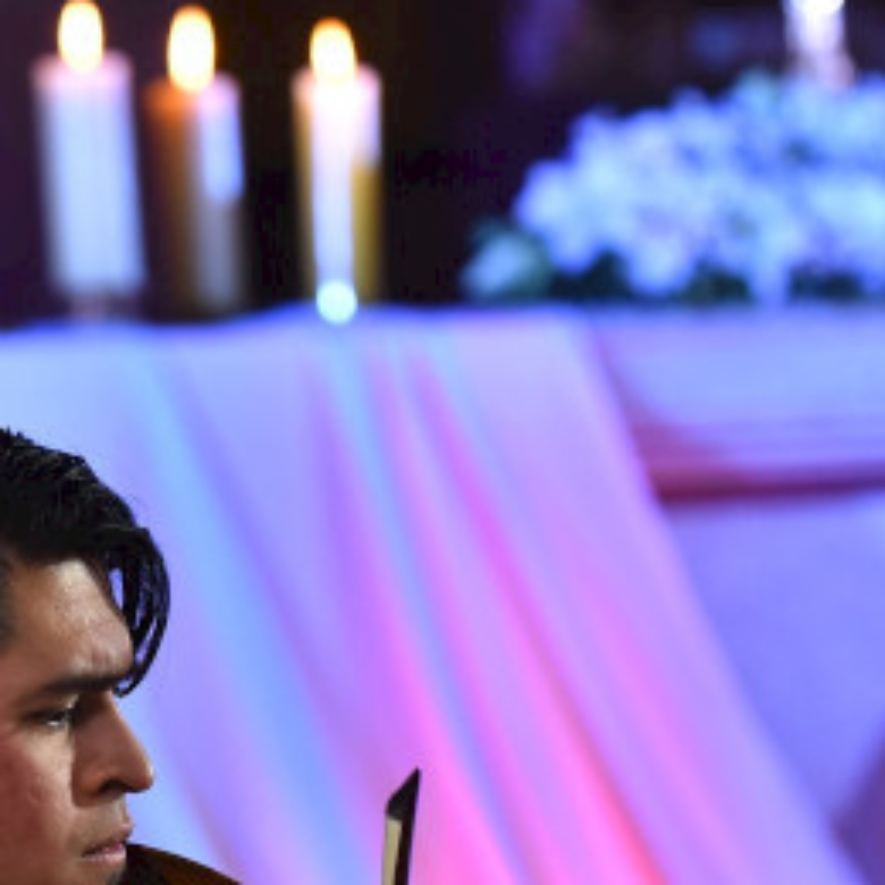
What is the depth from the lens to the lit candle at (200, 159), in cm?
740.6
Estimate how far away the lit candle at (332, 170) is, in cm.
754.3
